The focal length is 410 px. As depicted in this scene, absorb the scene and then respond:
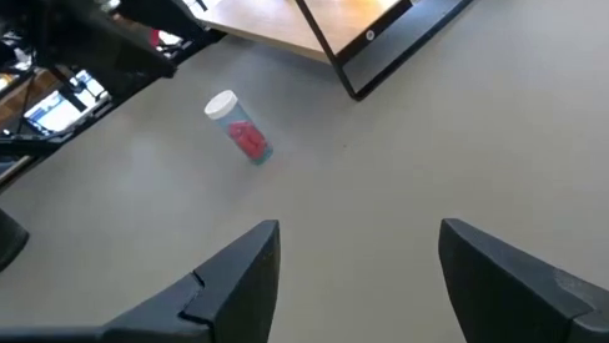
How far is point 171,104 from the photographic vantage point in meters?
0.51

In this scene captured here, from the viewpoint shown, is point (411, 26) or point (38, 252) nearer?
point (411, 26)

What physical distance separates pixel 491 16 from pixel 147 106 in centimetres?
41.0

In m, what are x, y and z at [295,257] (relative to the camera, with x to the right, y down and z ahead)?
(-0.005, 0.049, 0.240)

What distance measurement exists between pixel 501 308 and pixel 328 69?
12.62 inches

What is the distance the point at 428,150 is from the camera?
240 mm

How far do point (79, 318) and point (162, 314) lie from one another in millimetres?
296

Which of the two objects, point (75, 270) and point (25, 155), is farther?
point (25, 155)

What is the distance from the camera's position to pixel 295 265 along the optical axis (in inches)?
9.31

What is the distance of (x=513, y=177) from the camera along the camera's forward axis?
19.6cm

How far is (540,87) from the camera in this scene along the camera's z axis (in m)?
0.23

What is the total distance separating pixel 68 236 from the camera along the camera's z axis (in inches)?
16.01

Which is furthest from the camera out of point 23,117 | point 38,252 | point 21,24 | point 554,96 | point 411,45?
point 23,117

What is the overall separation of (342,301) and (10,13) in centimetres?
23.6

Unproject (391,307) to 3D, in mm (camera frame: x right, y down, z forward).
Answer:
(40, 62, 186)

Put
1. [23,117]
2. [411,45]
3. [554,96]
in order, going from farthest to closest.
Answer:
[23,117] > [411,45] > [554,96]

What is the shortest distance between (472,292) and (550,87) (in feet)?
0.60

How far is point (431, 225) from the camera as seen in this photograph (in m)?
0.20

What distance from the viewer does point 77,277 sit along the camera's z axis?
35.0 cm

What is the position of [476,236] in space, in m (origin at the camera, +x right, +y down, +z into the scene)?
(0.040, 0.015, 0.093)

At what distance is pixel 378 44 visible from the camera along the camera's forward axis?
1.160ft

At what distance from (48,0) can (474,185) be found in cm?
24.9

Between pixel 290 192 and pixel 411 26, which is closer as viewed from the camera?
pixel 290 192
